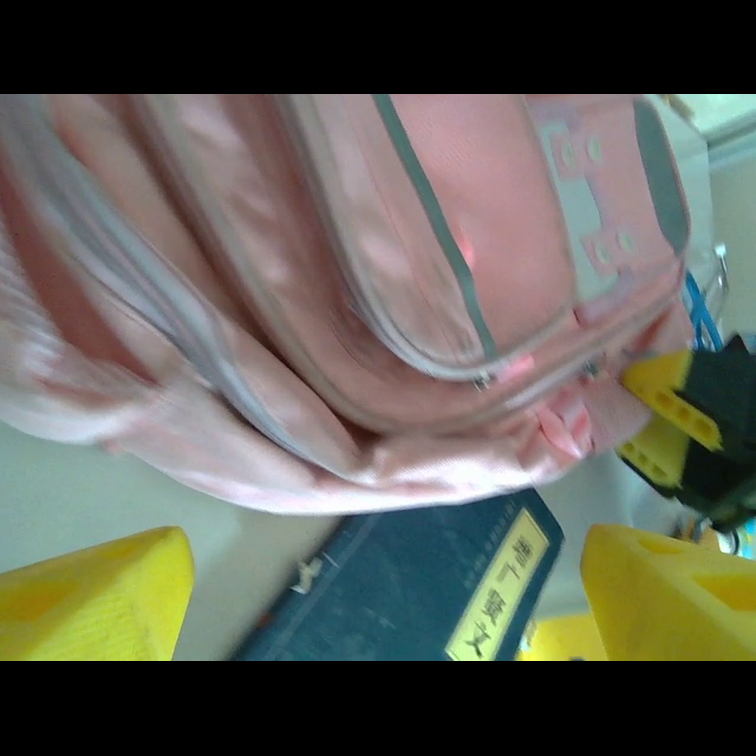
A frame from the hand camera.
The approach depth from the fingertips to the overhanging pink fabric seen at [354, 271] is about 2.6 inches.
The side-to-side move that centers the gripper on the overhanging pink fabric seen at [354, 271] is 0.4 inches left.
